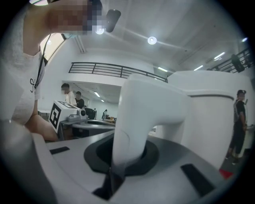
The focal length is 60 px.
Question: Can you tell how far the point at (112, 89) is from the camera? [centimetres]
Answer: 366.4 centimetres.

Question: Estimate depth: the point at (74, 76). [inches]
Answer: 97.6 inches.

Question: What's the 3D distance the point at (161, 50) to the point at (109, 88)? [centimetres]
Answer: 458.3 centimetres.

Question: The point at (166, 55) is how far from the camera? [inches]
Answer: 133.8 inches.

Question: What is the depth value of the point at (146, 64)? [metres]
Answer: 3.611 metres.

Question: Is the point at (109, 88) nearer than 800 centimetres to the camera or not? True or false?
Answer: True.

